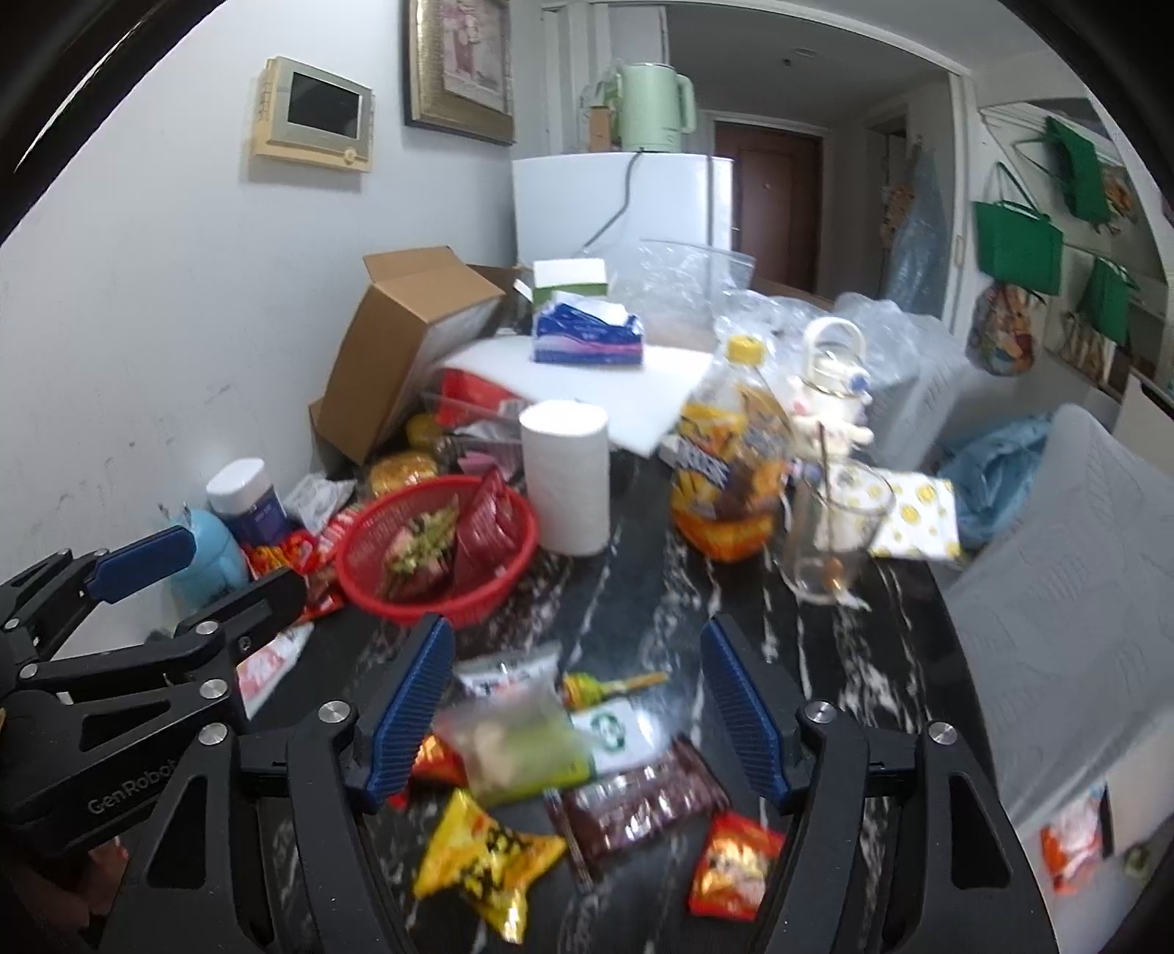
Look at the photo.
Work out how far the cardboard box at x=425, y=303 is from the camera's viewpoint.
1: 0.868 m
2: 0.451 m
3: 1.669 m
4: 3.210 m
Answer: 2
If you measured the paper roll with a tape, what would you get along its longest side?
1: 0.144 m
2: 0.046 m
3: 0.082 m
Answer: 1
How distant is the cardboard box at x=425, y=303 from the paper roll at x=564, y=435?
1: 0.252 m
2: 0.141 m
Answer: 1
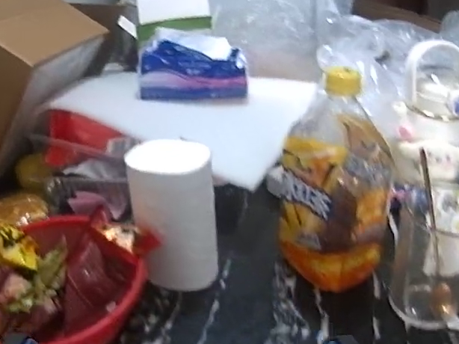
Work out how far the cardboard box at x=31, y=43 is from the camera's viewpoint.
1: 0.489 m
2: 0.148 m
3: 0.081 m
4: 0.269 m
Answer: 1
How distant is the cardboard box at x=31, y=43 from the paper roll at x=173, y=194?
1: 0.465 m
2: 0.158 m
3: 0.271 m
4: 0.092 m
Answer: 3
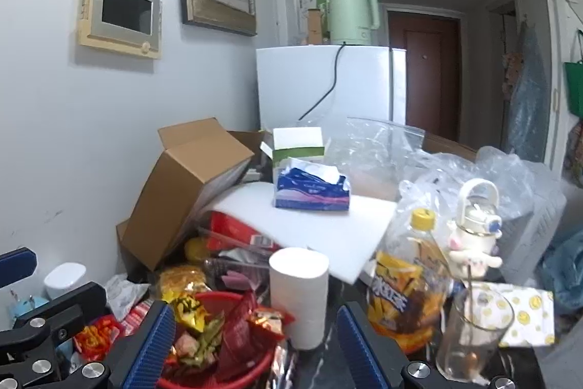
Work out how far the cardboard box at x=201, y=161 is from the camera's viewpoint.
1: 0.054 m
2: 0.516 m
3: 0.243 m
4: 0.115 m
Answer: 2
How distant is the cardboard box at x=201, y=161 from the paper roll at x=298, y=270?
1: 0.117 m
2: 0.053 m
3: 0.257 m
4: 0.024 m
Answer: 3
